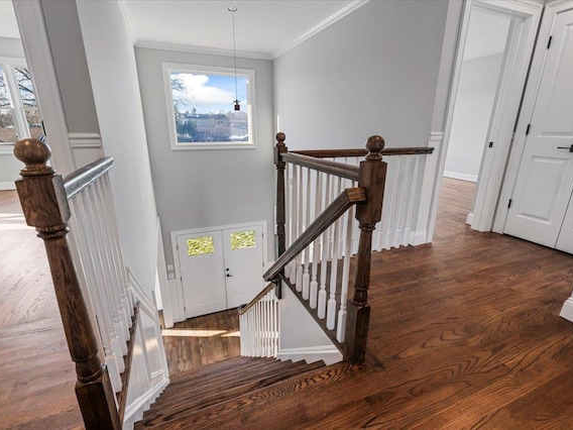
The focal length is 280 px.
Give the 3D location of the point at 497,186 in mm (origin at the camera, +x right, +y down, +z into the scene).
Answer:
(2247, -305, 2943)

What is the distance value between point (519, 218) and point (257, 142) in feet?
14.7

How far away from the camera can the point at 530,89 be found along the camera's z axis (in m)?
2.65

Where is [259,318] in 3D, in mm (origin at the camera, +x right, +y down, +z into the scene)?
(-296, 1146, 3059)

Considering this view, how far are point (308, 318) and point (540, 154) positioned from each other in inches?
106

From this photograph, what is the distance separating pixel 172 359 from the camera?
4677 mm

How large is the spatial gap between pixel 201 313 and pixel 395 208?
16.4ft

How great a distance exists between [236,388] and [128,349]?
70 cm

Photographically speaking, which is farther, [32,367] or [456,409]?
[32,367]

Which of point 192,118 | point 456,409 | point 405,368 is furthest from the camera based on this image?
point 192,118

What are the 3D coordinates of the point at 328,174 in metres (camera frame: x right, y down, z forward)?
(0.23, -0.22, 1.52)

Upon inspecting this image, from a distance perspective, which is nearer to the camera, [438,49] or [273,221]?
[438,49]

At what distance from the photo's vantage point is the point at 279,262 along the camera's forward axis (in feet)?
6.77

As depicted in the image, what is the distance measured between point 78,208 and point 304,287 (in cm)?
132

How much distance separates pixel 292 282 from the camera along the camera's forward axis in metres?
2.07

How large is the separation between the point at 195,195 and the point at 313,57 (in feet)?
10.7

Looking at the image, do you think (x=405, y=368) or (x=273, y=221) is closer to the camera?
(x=405, y=368)

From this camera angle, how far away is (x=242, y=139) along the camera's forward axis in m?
5.76

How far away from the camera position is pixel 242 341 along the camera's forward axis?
12.6 feet

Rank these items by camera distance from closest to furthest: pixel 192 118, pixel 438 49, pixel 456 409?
1. pixel 456 409
2. pixel 438 49
3. pixel 192 118

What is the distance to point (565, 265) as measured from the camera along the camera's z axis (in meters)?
2.33

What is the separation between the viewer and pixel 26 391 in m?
1.30

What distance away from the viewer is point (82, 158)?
67.0 inches
